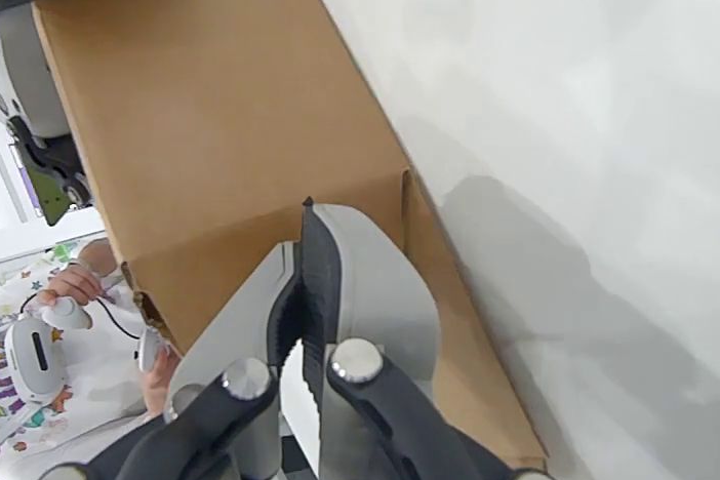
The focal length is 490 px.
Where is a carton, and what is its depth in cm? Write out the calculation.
Location: (217, 102)
Edges: (139, 302), (417, 176)
Size in pixels = √((417 − 139)² + (302 − 176)²) = 305 px
Actual size ≈ 8.3 cm
Distance = focal length × actual size ÷ size in pixels = 490 × 8.3 ÷ 305 = 13.3 cm
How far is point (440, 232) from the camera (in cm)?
13.7
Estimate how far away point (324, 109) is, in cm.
14.1
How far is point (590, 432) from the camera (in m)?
0.11
